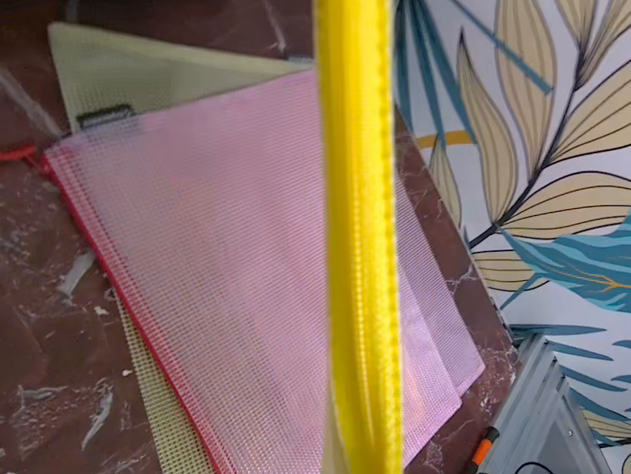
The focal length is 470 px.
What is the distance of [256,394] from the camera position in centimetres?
36.4

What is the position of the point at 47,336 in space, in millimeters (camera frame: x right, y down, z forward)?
(-155, 57, 306)

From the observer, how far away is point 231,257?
0.379 m

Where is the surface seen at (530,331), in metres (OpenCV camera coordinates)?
(0.313, 0.128, 0.636)

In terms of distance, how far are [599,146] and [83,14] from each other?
46.4 centimetres

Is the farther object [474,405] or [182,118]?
[474,405]

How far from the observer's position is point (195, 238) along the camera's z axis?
14.42 inches

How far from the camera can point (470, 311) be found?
540 millimetres

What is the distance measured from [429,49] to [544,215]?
228 mm

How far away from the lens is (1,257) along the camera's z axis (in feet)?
0.996

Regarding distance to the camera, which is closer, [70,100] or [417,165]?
[70,100]

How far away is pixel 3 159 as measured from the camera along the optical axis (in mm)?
317

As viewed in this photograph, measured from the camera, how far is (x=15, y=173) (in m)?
0.318

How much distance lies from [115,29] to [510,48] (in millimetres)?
365

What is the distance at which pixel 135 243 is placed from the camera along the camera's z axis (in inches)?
13.42

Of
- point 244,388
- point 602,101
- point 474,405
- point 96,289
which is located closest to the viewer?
point 96,289

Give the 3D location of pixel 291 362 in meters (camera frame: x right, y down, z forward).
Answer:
(-0.017, 0.097, 0.387)

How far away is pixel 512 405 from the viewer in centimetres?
54.8

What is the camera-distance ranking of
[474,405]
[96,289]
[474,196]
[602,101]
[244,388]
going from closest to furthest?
1. [96,289]
2. [244,388]
3. [602,101]
4. [474,405]
5. [474,196]

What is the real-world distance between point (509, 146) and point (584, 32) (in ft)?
0.445

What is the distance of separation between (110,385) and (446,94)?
451 millimetres

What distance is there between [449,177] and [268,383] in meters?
0.369

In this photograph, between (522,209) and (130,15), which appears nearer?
(130,15)
